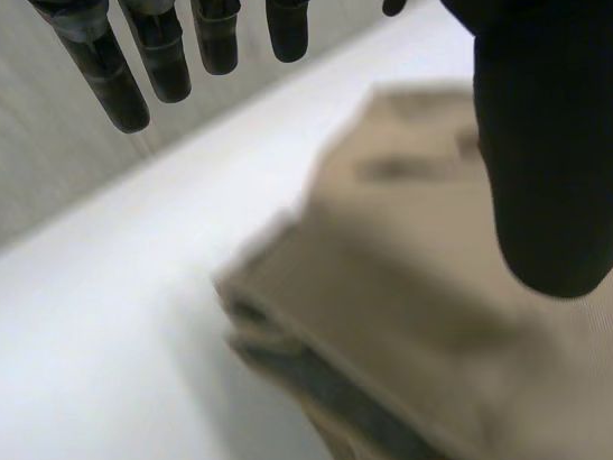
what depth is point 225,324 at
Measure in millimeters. 383 mm
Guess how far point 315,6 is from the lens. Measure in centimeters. 68.8 cm
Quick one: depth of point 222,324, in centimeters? 38.3 cm
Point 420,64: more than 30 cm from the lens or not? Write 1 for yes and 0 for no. 1
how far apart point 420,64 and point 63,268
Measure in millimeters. 538 mm
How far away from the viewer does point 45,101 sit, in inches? 20.7 in
